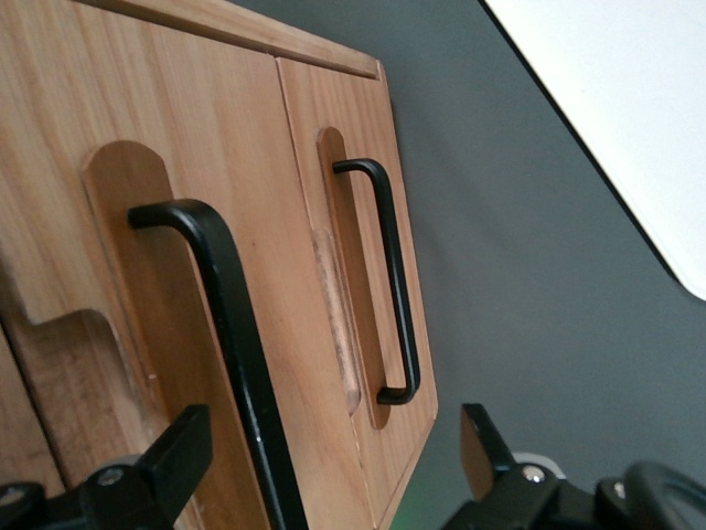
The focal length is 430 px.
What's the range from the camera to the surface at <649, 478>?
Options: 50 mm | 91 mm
91 mm

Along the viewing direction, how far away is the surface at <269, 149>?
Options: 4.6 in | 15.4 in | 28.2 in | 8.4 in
8.4 in

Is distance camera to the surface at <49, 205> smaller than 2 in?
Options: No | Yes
No

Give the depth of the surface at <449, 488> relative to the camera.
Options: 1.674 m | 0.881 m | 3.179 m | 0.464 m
0.464 m

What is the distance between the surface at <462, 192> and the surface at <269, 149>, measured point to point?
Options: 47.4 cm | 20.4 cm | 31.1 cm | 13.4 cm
20.4 cm

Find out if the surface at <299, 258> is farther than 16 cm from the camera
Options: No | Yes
Yes

